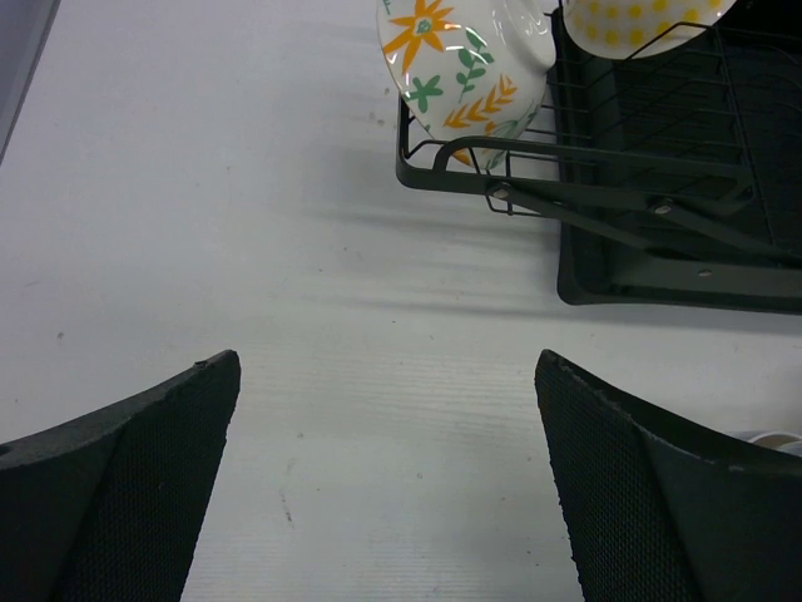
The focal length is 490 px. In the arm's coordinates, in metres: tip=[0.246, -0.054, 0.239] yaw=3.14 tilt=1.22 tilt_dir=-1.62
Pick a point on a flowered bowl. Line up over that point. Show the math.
Flowered bowl: at (469, 63)
Going straight down, the gripper lands at: (356, 451)
Gap right in the picture ≈ 0.042 m
Gap up in the picture ≈ 0.166 m
Picture right, in the arm's axes = (cos(yaw), sin(yaw)) = (cos(3.14), sin(3.14)) = (-1.000, 0.002)
Picture up, in the arm's axes = (-sin(yaw), cos(yaw)) = (-0.002, -1.000)
Move = gap right · picture right + gap up · picture up = 0.042 · (-1.000, 0.002) + 0.166 · (-0.002, -1.000) = (-0.042, -0.166) m
Goal = tip + move = (0.246, -0.054) + (-0.042, -0.166) = (0.204, -0.220) m
Distance to move = √((-0.042)² + (-0.166)²) = 0.171 m
Lined up before moving (within 0.02 m)? 0.171 ≥ 0.02, so no
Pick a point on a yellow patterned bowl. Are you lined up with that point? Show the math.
Yellow patterned bowl: at (608, 28)
Going straight down, the gripper lands at: (356, 451)
Gap right in the picture ≈ 0.155 m
Gap up in the picture ≈ 0.263 m
Picture right, in the arm's axes = (cos(yaw), sin(yaw)) = (cos(3.14), sin(3.14)) = (-1.000, 0.002)
Picture up, in the arm's axes = (-sin(yaw), cos(yaw)) = (-0.002, -1.000)
Move = gap right · picture right + gap up · picture up = 0.155 · (-1.000, 0.002) + 0.263 · (-0.002, -1.000) = (-0.156, -0.263) m
Goal = tip + move = (0.246, -0.054) + (-0.156, -0.263) = (0.090, -0.317) m
Distance to move = √((-0.156)² + (-0.263)²) = 0.306 m
Lined up (within 0.02 m)? 0.306 ≥ 0.02, so no
